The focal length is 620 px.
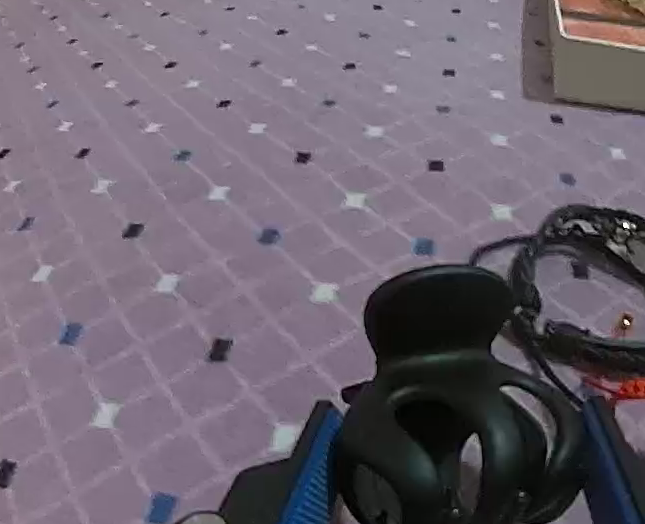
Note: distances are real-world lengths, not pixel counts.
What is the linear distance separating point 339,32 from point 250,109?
0.110 meters

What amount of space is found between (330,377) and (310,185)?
9.2 cm

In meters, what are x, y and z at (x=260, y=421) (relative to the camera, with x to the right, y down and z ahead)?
(-0.017, 0.041, 0.157)

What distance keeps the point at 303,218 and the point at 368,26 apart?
20.4 centimetres

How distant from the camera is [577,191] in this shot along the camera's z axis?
0.223 m

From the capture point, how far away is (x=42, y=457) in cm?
15.4

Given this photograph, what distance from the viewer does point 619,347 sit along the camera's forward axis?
158mm

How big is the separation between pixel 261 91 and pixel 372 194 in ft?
0.361

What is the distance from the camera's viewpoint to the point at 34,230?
0.230m

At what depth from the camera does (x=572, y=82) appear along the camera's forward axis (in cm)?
27.2

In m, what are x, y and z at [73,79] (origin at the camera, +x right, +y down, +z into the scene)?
(-0.156, -0.107, 0.344)

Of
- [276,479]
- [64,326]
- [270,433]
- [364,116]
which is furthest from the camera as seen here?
[364,116]

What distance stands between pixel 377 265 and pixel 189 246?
0.218 ft

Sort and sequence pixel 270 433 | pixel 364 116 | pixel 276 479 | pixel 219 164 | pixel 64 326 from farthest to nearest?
pixel 364 116, pixel 219 164, pixel 64 326, pixel 270 433, pixel 276 479

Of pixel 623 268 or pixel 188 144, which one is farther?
pixel 188 144

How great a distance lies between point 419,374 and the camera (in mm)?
113

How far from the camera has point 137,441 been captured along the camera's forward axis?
0.155 metres

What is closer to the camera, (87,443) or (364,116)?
(87,443)

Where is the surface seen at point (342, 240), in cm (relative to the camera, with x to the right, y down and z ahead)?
(0.7, -0.7, 20.8)

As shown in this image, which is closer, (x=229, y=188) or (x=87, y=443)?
(x=87, y=443)

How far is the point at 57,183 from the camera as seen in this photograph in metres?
0.255

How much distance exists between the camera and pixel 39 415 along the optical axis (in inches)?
6.47

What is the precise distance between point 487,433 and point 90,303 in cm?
14.3
